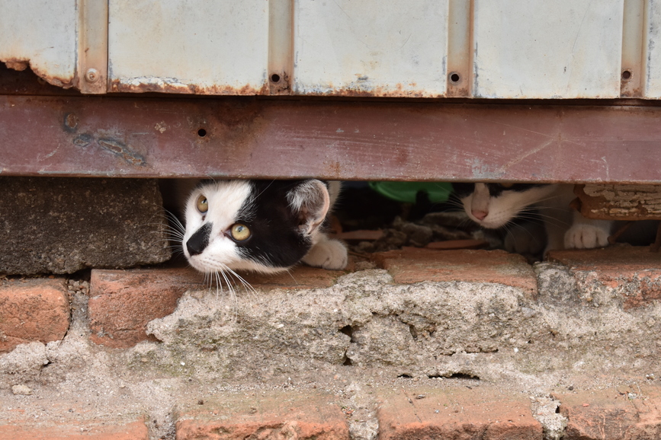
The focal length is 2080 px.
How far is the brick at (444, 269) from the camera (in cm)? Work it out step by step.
Edge pixels: (373, 259), (535, 274)
Physical size ≈ 12.1 cm
Apparent size = √((535 - 373)² + (274 - 259)²) = 163 px
Depth = focal length × physical size / apparent size = 2080 × 12.1 / 163 = 154.4 cm
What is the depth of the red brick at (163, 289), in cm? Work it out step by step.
Edge pixels: (89, 281), (341, 274)
Physical size ≈ 18.4 cm
Apparent size = √((341 - 89)² + (281 - 274)²) = 252 px
Depth = focal length × physical size / apparent size = 2080 × 18.4 / 252 = 151.9 cm
